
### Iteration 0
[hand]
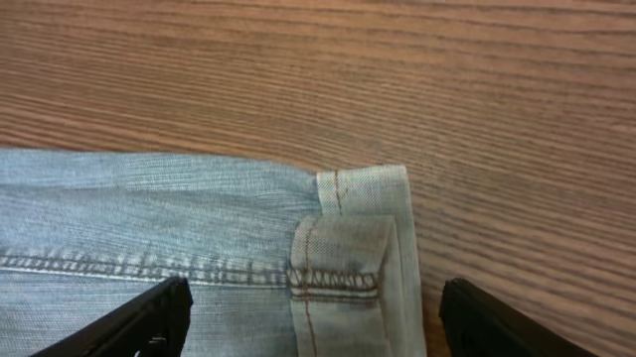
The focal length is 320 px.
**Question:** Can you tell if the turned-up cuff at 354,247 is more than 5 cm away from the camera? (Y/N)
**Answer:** Y.

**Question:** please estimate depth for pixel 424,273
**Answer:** 13.1 cm.


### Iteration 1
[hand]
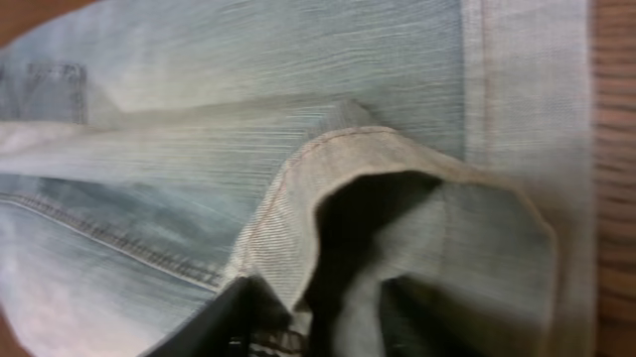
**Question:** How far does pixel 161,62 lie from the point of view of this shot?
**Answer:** 22.3 cm.

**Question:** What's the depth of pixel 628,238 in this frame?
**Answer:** 8.8 cm.

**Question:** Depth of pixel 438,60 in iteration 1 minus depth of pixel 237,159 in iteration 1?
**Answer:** -2.1 cm.


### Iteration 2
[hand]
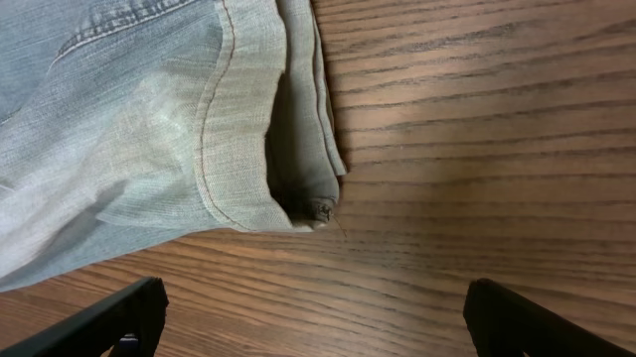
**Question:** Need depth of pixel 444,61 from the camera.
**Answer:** 15.1 cm.

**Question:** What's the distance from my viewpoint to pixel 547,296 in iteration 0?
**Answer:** 12.4 cm.

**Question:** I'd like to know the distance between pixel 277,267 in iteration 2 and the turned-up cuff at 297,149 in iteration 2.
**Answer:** 7.7 cm.

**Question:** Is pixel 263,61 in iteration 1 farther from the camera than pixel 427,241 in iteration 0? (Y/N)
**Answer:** Y.

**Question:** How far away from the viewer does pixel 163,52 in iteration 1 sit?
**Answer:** 22.3 cm.

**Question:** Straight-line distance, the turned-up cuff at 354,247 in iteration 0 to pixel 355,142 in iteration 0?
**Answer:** 5.1 cm.

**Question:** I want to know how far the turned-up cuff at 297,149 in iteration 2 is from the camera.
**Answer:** 17.6 cm.

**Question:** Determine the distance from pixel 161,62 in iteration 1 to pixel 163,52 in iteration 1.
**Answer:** 0.7 cm.

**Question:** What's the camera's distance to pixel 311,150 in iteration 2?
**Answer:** 17.5 cm.

